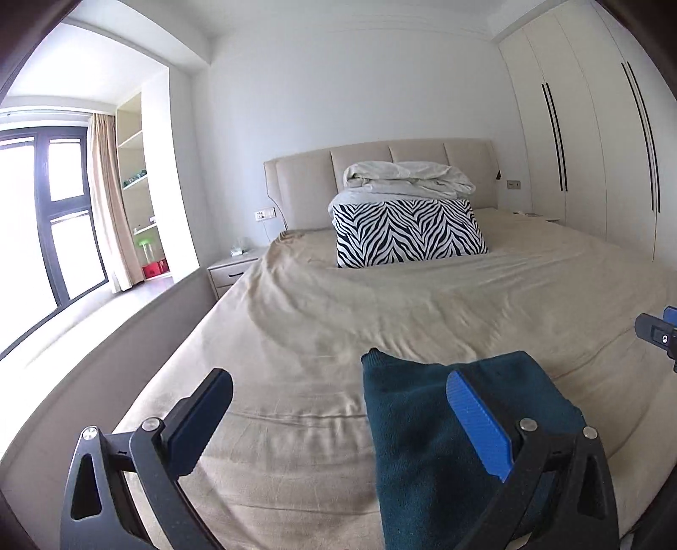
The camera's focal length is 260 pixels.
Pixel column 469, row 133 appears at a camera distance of one thousand six hundred sixty-five millimetres.
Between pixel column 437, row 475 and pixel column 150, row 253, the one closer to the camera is pixel column 437, row 475.
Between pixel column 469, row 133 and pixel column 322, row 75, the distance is one thousand two hundred eighty-nine millimetres.
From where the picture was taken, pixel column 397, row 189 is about one thousand thirty-one millimetres away.
